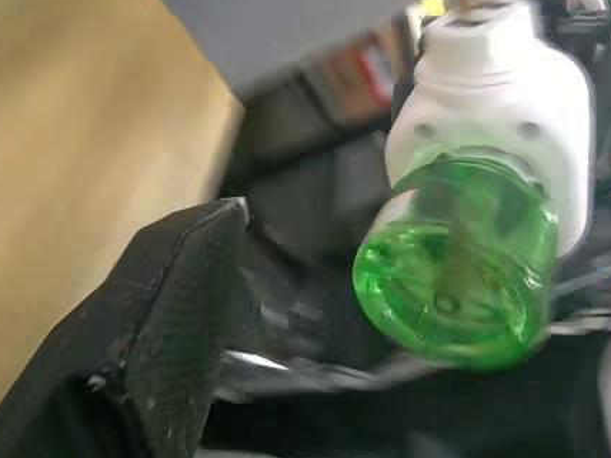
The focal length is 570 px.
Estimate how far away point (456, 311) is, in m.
0.10
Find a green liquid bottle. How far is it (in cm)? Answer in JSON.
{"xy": [463, 238], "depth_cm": 10.1}
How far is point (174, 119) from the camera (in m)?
0.44
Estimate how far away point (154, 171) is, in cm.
39.4
